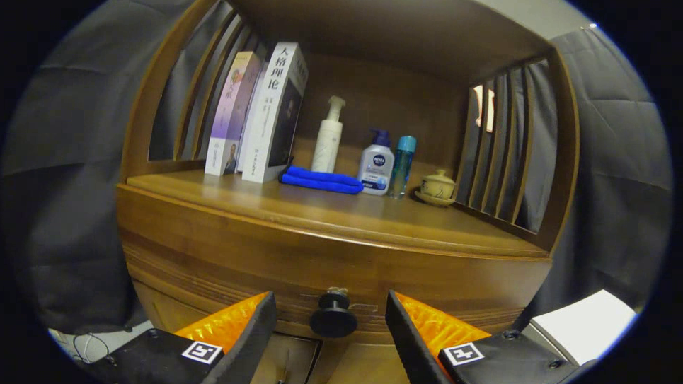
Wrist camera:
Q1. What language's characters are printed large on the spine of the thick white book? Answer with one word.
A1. Chinese

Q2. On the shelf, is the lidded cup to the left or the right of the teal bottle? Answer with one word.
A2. Right

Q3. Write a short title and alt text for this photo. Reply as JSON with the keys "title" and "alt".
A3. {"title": "Gripper facing a wooden cabinet", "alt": "A two-fingered gripper in front of a wooden cabinet with books, bottles, a blue cloth and a lidded cup."}

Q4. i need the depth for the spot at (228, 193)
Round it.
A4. 0.23 metres

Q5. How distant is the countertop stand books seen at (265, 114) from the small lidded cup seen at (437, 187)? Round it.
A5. 0.35 metres

